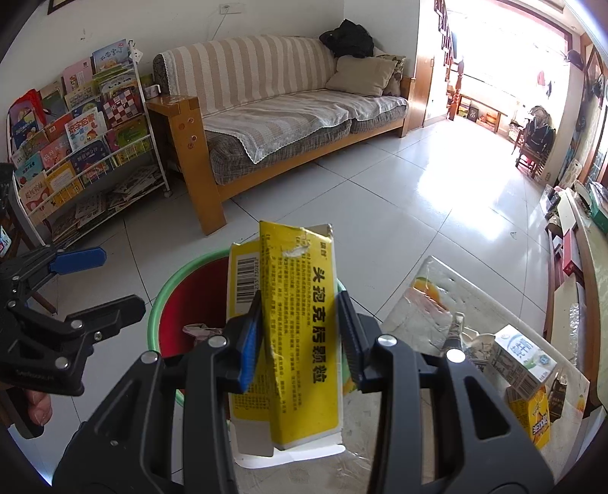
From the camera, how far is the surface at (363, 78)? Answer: The depth is 57.2 inches.
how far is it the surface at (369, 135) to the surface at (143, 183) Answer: approx 58.9 inches
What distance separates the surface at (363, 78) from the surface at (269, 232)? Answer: About 73.7 inches apart.
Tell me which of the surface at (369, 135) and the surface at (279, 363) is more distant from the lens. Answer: The surface at (369, 135) is more distant.
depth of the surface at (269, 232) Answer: That's 4.8 inches.
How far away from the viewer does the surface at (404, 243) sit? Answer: It's 38.3 inches away.
